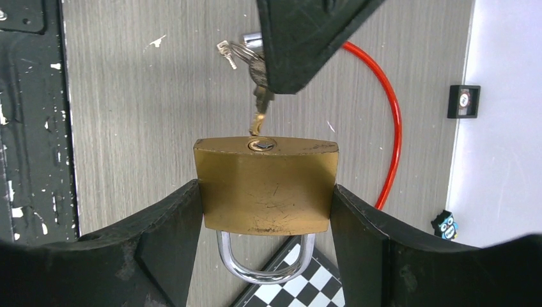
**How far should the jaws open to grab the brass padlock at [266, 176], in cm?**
6.5 cm

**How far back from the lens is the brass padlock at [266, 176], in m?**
0.127 m

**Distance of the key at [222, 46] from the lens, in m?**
0.385 m

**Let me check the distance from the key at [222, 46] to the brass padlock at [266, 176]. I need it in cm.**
31.1 cm

